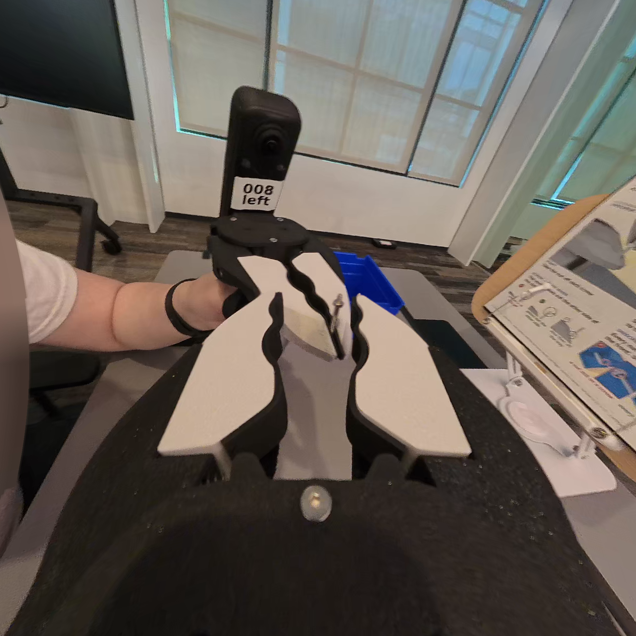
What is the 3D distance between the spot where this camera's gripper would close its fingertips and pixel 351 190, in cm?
306.5

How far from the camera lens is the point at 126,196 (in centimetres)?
228.8

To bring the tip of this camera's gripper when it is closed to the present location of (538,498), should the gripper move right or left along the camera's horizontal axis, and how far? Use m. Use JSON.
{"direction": "right", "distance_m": 0.045}

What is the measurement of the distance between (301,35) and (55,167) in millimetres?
2286

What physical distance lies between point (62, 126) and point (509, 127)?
4.070 m

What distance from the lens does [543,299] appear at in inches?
15.33

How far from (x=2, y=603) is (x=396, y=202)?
3424 mm

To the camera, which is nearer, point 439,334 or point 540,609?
point 540,609

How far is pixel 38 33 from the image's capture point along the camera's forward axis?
1003 millimetres

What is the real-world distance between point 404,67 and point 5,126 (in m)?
3.254

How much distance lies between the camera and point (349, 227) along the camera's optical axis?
10.195ft

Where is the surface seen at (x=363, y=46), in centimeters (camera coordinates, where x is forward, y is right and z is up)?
(225.4, 38.7, 229.3)

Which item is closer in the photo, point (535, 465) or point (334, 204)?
point (535, 465)

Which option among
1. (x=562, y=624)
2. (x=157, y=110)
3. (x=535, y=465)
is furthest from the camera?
(x=157, y=110)

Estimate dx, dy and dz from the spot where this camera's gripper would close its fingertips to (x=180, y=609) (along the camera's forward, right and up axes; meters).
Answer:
(-0.105, -0.019, -0.051)

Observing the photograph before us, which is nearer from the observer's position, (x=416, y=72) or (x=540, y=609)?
(x=540, y=609)

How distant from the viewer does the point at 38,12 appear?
97.4 centimetres

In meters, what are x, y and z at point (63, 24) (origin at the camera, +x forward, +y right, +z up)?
(1.005, -0.959, 1.107)

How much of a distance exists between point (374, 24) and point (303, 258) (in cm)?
313.0

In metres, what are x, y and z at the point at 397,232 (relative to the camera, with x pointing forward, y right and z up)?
(3.272, 0.977, 1.050)

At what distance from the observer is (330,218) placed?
2998mm

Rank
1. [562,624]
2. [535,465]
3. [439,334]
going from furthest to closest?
[439,334], [535,465], [562,624]

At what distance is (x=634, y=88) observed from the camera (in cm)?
287.4

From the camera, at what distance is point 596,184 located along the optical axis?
350.1cm

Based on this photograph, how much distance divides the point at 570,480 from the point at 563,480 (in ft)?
0.044

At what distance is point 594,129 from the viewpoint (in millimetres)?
3047

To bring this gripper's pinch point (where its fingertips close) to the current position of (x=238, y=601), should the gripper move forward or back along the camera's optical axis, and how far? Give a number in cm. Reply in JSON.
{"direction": "back", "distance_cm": 10.5}
